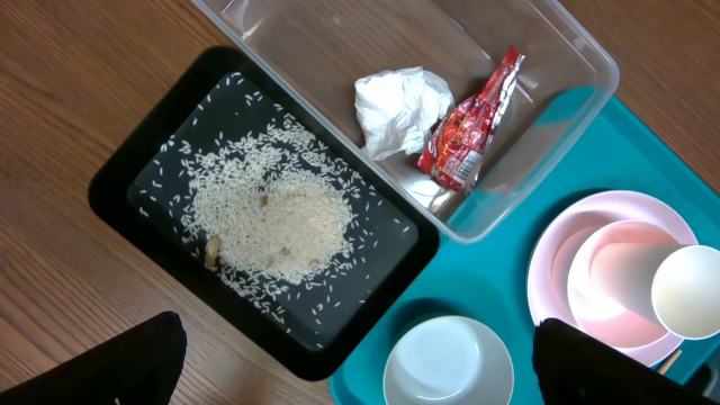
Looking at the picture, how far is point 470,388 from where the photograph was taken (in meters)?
0.368

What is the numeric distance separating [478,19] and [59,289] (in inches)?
18.74

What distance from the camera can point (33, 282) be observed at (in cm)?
35.1

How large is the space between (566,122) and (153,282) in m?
0.400

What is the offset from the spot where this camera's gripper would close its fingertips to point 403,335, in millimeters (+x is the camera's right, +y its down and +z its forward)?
(40, 91, 248)

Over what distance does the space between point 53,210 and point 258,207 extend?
19.7cm

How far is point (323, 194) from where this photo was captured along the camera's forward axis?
359 mm

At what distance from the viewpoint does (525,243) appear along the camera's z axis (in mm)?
373

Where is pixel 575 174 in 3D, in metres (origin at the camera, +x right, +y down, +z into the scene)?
(0.219, -0.029, 0.373)

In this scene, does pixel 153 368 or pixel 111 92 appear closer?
pixel 153 368

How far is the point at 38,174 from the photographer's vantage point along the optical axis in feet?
1.136

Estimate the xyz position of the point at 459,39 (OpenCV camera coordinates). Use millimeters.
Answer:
(96, -162, 360)

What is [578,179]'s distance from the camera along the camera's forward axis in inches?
14.71

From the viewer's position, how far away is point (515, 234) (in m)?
0.372

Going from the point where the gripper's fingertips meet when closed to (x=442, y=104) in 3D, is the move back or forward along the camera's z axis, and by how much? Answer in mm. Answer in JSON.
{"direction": "forward", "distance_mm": 224}

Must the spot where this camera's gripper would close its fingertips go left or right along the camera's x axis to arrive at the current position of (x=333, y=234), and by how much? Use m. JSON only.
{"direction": "left", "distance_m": 0.027}

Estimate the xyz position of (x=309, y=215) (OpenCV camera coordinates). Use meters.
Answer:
(-0.051, 0.012, 0.358)

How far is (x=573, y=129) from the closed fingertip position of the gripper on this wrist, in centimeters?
25.7

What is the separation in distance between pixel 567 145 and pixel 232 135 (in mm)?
291

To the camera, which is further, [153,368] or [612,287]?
[612,287]

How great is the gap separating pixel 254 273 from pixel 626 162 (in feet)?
1.300

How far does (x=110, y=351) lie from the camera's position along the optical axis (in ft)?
0.229

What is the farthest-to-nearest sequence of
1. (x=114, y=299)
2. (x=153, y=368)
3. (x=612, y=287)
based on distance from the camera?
1. (x=114, y=299)
2. (x=612, y=287)
3. (x=153, y=368)

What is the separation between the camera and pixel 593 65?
0.276 metres

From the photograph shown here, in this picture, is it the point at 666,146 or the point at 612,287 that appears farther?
the point at 666,146

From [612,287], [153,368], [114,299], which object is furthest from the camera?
[114,299]

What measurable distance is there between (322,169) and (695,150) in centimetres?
39.4
